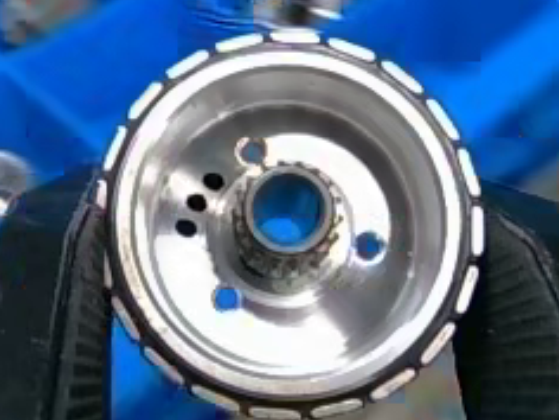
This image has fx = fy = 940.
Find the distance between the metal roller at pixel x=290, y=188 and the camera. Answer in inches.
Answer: 3.6in
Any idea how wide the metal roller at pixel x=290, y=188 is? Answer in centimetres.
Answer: 3.4cm
